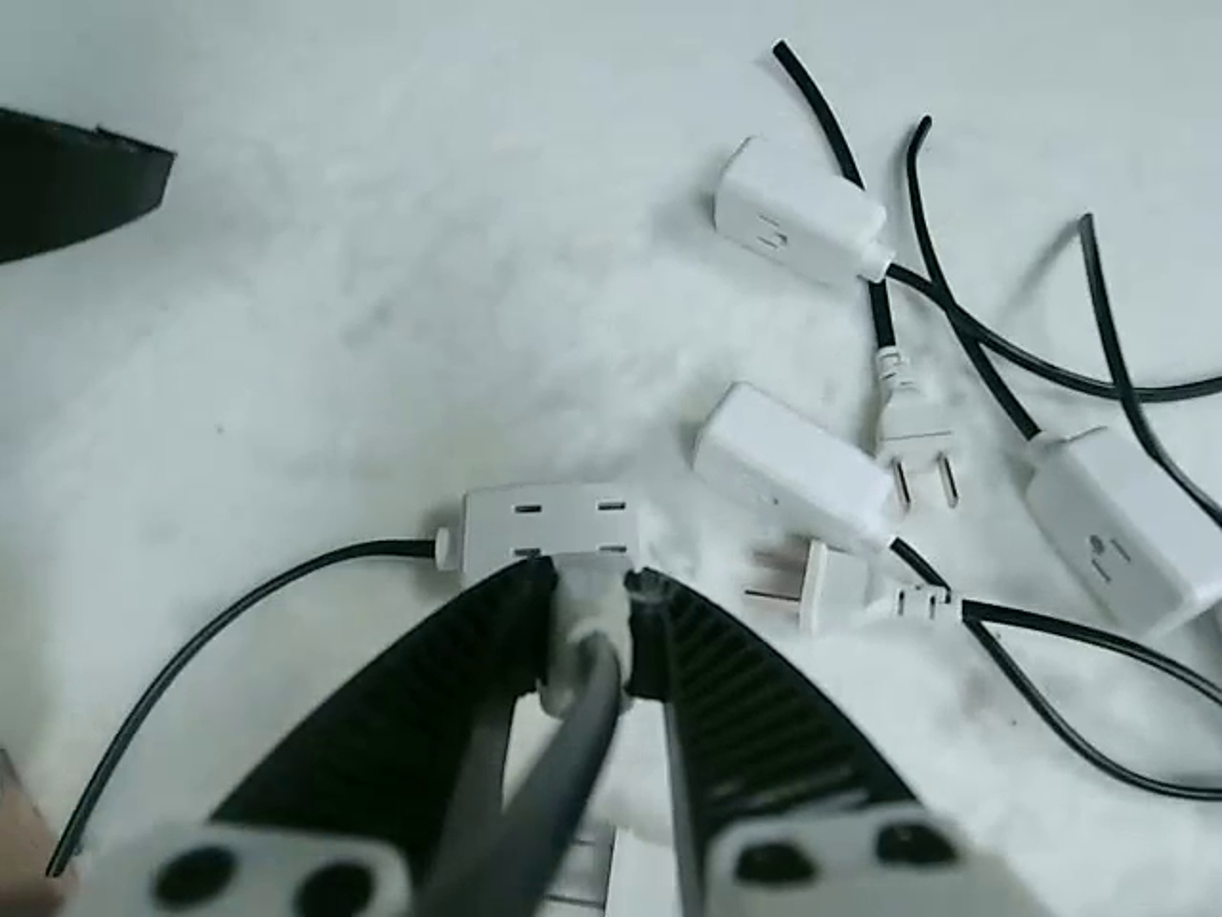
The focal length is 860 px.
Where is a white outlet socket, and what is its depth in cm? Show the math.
Pixel: (545, 526)
Endpoints: (436, 542), (635, 513)
Span in the image = sqrt((635 - 436)**2 + (542 - 513)**2) = 201 px
Physical span ~ 5.5 cm
Distance = focal length * physical span / span in the image = 860 * 5.5 / 201 = 23.5 cm
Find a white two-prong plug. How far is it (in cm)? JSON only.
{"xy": [583, 640], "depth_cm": 12.3}
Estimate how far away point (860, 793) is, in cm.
8.4
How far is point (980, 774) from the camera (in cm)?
21.3
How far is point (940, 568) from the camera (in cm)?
23.3
